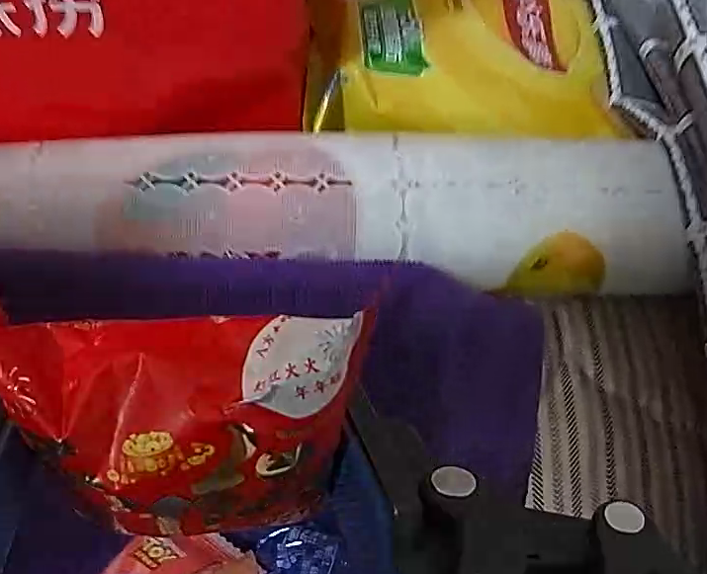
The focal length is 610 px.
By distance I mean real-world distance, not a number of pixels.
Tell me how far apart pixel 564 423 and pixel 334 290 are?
102mm

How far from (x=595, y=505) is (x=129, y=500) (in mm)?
174

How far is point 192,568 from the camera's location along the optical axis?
15.1 cm

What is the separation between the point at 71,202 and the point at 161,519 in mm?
126

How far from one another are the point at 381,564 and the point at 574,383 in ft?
0.53

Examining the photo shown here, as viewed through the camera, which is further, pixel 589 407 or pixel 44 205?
pixel 589 407

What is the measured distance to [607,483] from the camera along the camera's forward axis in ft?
0.66

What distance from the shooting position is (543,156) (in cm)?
21.0

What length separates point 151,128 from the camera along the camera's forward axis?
211 mm

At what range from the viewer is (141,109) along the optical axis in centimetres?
20.3

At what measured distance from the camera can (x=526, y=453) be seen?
0.18 m

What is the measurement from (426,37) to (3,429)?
214mm

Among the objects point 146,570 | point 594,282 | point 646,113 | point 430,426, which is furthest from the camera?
point 646,113

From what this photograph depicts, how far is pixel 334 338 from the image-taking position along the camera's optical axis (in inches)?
3.37

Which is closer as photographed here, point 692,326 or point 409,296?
point 409,296

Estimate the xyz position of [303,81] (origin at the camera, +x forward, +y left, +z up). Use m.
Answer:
(0.214, 0.017, 0.075)

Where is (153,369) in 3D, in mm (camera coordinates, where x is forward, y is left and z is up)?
(83, 28, -12)

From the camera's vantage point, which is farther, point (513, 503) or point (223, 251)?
point (223, 251)

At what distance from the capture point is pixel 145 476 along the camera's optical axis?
0.265ft

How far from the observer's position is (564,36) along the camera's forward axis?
259 millimetres

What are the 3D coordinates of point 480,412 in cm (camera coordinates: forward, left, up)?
(17.8, -3.9, -3.7)

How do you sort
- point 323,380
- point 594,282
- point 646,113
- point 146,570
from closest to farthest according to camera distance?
point 323,380 < point 146,570 < point 594,282 < point 646,113

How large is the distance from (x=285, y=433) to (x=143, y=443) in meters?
0.02
